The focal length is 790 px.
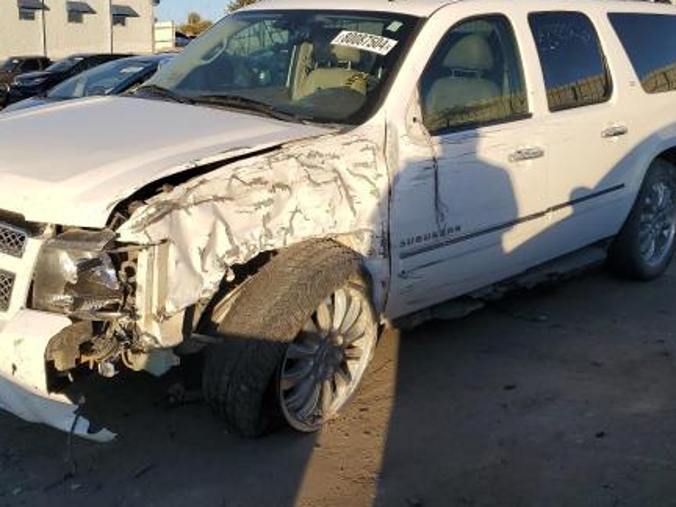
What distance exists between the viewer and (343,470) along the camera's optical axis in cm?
328

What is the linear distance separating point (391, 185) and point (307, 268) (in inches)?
23.7

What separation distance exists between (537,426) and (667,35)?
3.29 m

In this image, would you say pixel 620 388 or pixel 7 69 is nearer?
pixel 620 388

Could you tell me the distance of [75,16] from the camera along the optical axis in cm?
4096

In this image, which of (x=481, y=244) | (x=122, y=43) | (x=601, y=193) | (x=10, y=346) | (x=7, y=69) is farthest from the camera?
(x=122, y=43)

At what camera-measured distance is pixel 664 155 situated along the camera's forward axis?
18.9 feet

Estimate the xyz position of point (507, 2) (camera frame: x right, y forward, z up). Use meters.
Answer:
(0.93, 4.35, 1.37)

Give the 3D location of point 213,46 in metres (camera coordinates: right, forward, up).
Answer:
(-0.73, 4.58, 1.22)

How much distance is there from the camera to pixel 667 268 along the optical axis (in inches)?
242

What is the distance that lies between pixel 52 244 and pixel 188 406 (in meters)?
1.30

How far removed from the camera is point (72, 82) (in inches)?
387

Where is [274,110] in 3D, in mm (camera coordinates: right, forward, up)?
(-303, 3756, 684)

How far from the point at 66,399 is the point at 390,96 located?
1919 mm

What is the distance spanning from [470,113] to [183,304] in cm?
188

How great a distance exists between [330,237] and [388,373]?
3.70ft

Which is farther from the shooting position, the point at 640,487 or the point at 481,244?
the point at 481,244

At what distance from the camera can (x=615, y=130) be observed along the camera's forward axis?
495cm

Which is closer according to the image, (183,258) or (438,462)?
(183,258)

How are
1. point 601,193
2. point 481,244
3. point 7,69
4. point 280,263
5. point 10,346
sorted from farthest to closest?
point 7,69
point 601,193
point 481,244
point 280,263
point 10,346

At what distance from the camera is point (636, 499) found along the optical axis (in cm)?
315

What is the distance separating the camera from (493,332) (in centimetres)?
483

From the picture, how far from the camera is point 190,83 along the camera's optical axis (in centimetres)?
430
